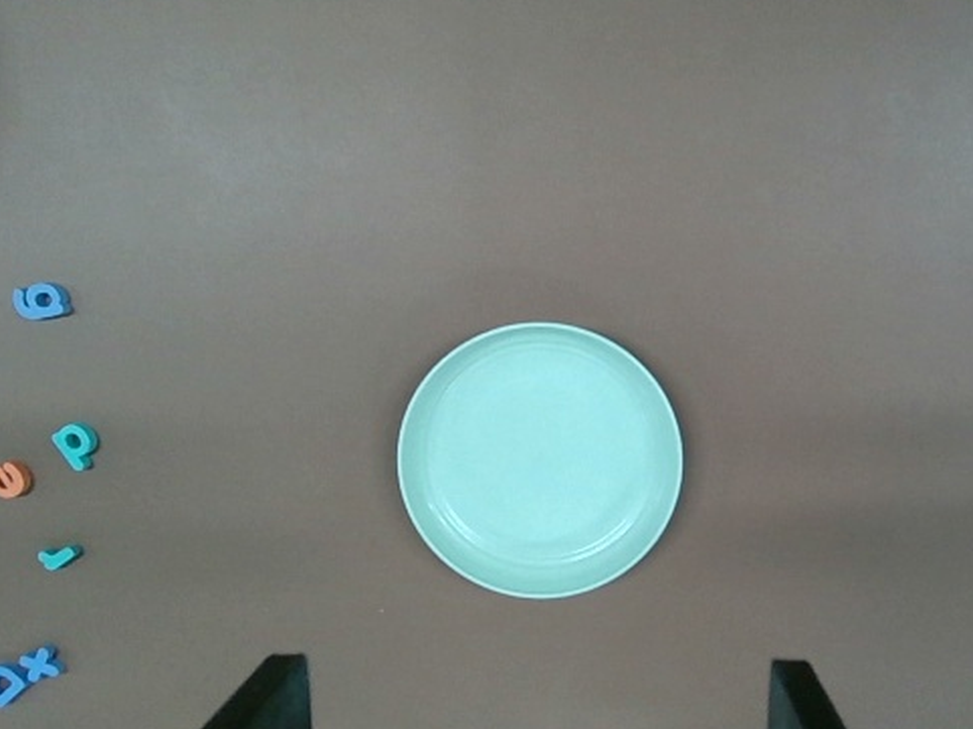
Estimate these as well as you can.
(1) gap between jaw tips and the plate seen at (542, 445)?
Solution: 15.7 inches
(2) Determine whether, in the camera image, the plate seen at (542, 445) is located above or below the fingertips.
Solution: above
